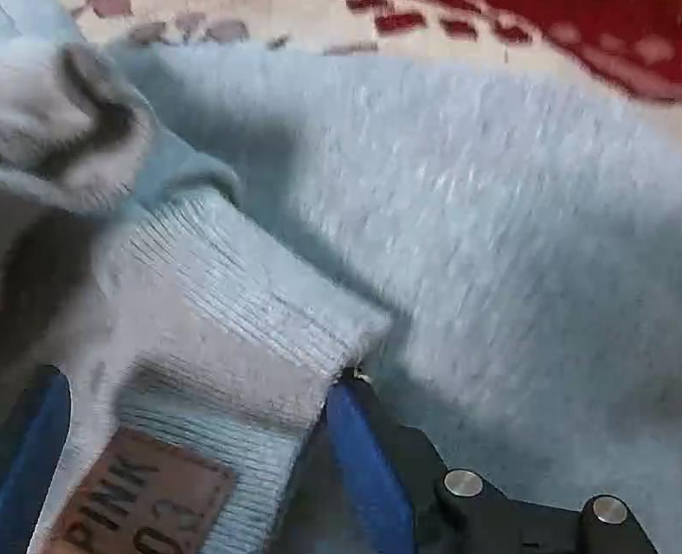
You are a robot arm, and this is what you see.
Q: Can you tell how far the surface at x=616, y=363 is from the camera, in inches? Answer in a sentence.
A: Looking through the camera, the surface at x=616, y=363 is about 4.4 inches away.
Q: Locate a ribbed waistband and estimate the distance from the camera (inches).
A: x=248, y=333, 4.7 inches
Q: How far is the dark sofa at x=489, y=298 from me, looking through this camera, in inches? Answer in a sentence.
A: I can't see the dark sofa here.
